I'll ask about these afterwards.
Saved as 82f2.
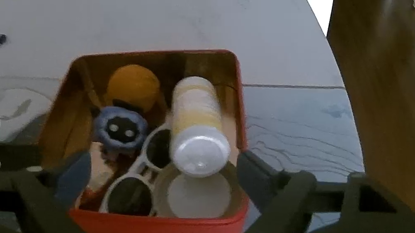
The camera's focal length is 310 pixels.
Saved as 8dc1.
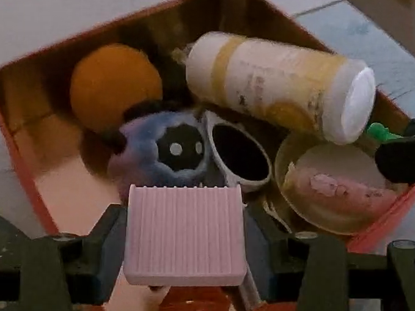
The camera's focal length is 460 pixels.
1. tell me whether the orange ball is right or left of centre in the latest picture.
left
